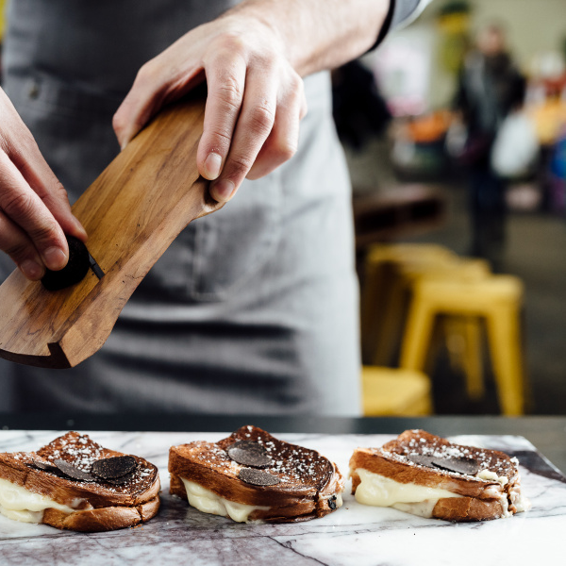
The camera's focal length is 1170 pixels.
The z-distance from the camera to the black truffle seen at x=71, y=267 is 72.0 centimetres.
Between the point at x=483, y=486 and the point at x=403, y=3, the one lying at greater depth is the point at x=403, y=3.
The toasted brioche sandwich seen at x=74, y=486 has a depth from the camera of 72.0 centimetres.
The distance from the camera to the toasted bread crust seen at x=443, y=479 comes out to 74.0 centimetres.
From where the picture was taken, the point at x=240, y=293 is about 102.8 centimetres away.
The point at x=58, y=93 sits 101.9 centimetres from the camera.
